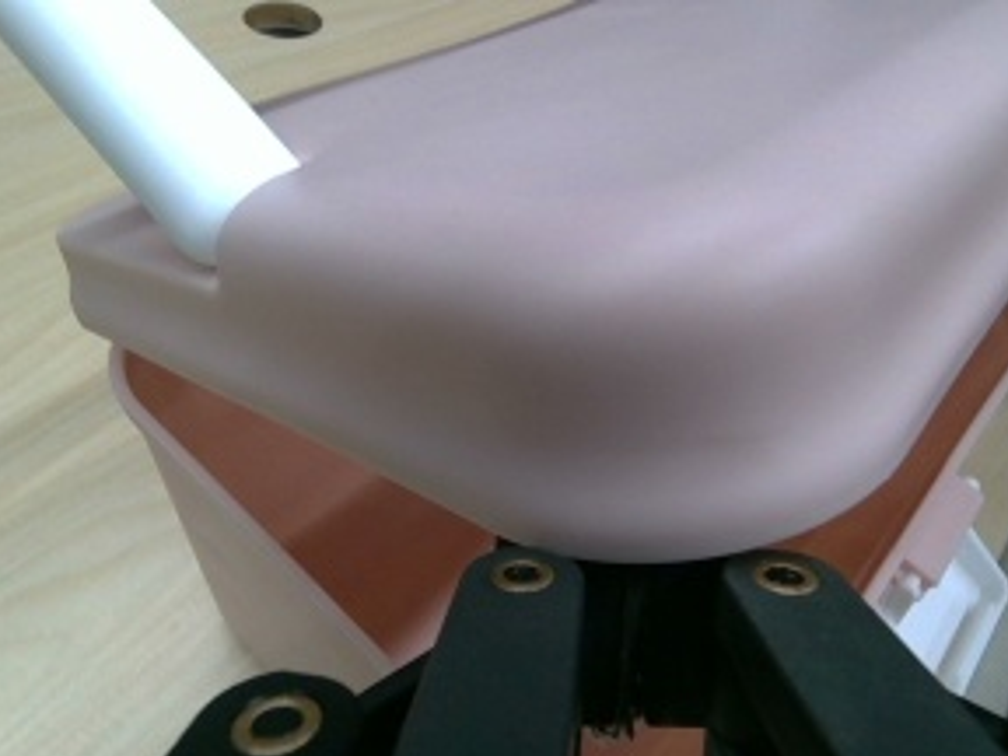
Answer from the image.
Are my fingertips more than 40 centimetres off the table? No.
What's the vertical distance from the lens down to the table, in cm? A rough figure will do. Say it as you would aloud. Twenty-six centimetres.
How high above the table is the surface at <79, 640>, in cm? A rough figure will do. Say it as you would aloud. Zero centimetres.
